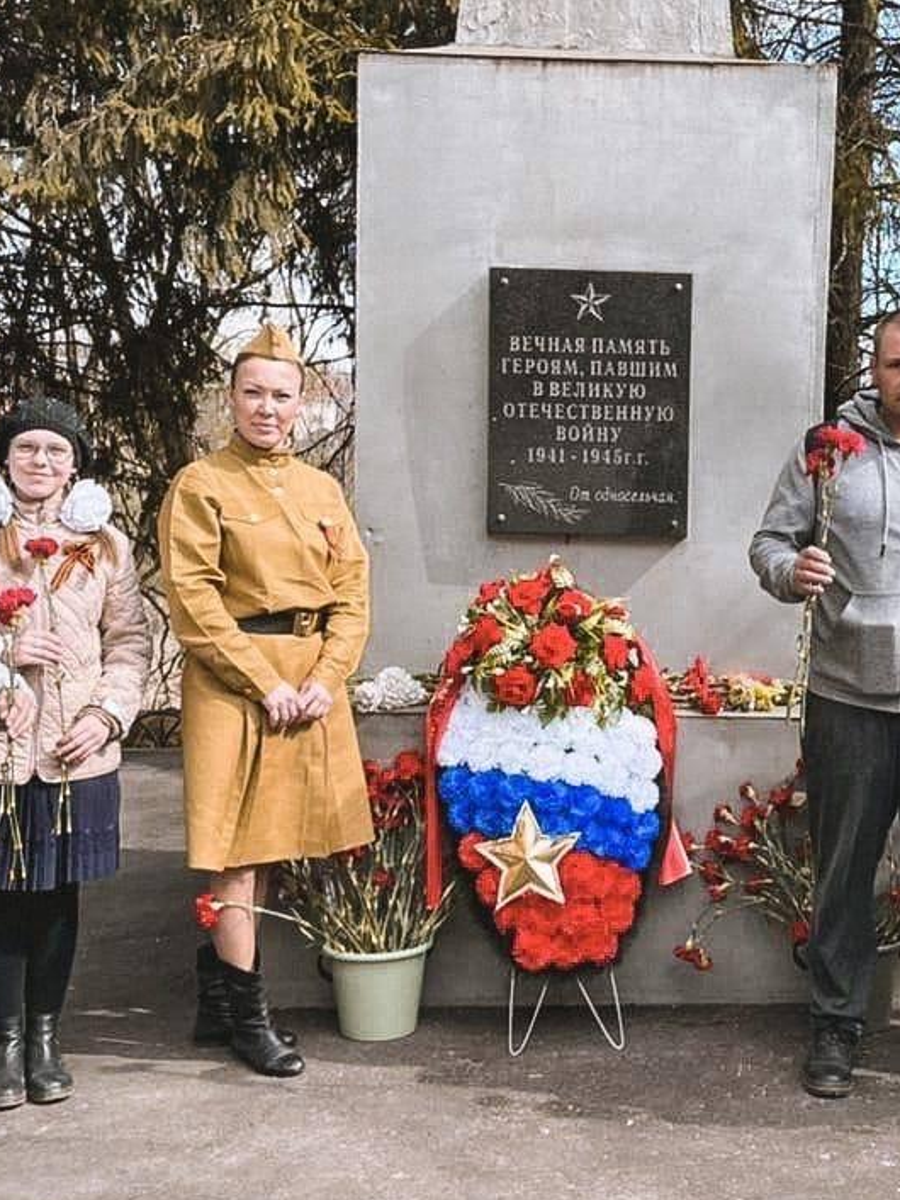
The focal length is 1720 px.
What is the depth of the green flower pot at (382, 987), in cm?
446.1
